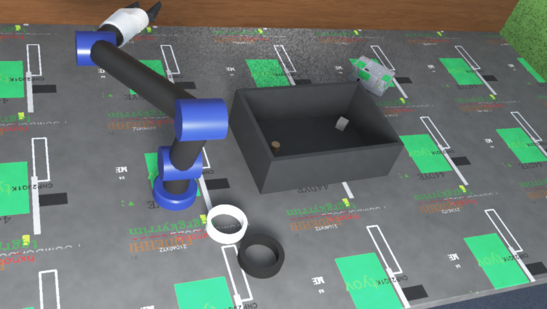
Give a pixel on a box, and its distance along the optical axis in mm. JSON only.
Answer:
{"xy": [371, 75], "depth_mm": 1744}

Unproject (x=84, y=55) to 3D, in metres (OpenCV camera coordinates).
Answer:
(-0.417, -0.218, 1.222)

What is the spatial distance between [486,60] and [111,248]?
5.175 ft

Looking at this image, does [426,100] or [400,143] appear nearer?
[400,143]

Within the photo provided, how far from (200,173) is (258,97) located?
344 millimetres

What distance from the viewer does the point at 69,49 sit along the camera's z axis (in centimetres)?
157.8

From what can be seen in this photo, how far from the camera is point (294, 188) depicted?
1.40 m

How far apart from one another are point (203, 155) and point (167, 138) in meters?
0.10

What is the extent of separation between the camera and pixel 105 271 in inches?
44.22

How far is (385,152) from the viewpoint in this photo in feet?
4.69

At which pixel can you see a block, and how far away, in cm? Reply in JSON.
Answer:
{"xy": [342, 123], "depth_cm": 158.7}

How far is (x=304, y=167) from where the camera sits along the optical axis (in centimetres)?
134.5

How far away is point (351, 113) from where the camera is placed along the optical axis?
1.63 meters

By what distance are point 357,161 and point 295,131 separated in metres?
0.22

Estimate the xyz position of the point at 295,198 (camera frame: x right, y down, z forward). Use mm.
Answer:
(55, 110, 1382)

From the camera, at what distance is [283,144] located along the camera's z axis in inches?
59.26

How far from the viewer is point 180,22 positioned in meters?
1.77

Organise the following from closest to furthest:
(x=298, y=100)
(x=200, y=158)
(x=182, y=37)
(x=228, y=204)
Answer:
(x=200, y=158) < (x=228, y=204) < (x=298, y=100) < (x=182, y=37)

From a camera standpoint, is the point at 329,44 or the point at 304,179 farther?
the point at 329,44
